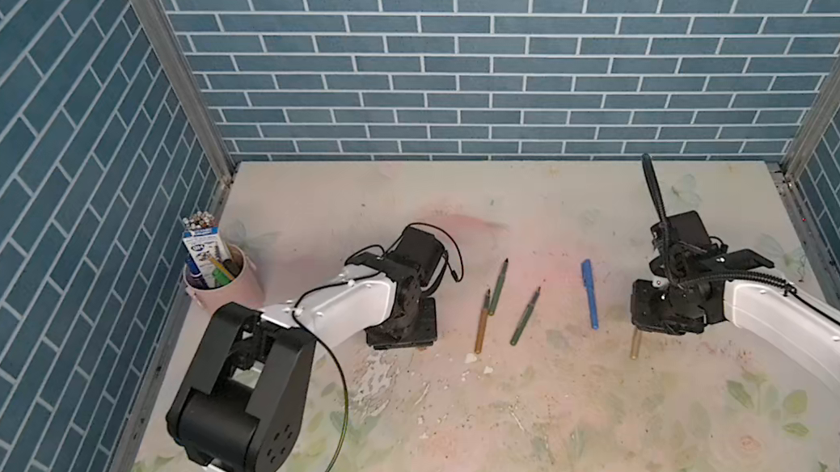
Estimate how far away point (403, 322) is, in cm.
79.2
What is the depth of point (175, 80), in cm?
107.5
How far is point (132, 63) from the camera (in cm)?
96.0
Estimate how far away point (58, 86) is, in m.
0.788
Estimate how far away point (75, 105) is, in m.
0.812
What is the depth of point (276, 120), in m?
1.181
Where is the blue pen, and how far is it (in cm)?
(588, 277), 105.6 cm
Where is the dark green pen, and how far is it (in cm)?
(493, 303), 102.4 cm
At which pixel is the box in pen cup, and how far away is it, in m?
(201, 231), 0.871 m
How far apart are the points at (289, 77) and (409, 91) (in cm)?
22.2
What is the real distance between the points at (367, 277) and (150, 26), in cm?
66.8
